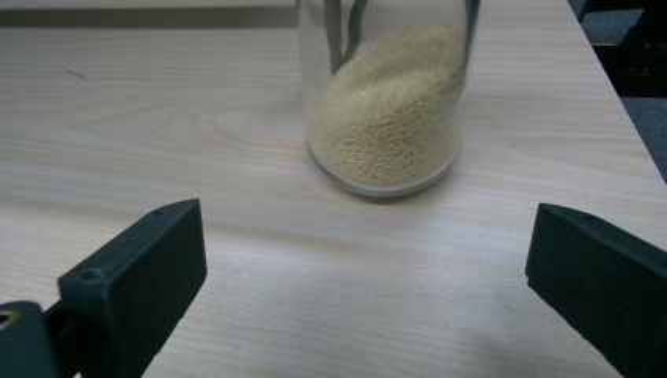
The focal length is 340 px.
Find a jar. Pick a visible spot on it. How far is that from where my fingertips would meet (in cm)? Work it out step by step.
Where the fingertips would meet: at (360, 209), depth ~ 11.2 cm
Jar: at (386, 48), depth ~ 15.9 cm
Ahead = object depth - fingertip depth = 15.9 - 11.2 = 4.7 cm
Right of the fingertips ~ 1.6 cm
Down from the fingertips ~ -7.2 cm
Straight-line distance = sqrt(ahead**2 + right**2 + down**2) = sqrt(4.7**2 + 1.6**2 + (-7.2)**2) = 8.7 cm
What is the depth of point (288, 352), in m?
0.161
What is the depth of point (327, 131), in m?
0.195
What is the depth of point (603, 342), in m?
0.076
